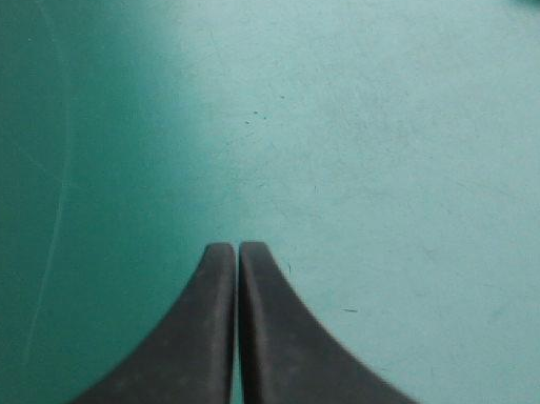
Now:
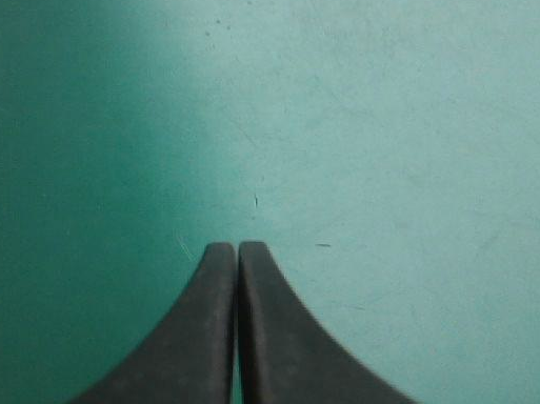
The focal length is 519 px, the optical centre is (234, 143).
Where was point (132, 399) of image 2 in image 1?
on the gripper
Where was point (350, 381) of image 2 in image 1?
on the gripper
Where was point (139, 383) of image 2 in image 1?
on the gripper
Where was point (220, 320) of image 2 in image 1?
on the gripper
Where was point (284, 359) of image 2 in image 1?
on the gripper
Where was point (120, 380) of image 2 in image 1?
on the gripper
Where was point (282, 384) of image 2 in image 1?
on the gripper
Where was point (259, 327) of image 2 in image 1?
on the gripper
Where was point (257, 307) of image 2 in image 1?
on the gripper
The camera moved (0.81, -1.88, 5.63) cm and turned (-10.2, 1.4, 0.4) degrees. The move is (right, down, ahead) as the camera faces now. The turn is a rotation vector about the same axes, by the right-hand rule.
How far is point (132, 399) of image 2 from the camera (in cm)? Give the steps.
Match in image 1: it moves with the camera, so can't triangulate
Depth by eye ≈ 6.2 cm
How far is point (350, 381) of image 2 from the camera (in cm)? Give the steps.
Match in image 1: it moves with the camera, so can't triangulate
Depth by eye ≈ 6.7 cm
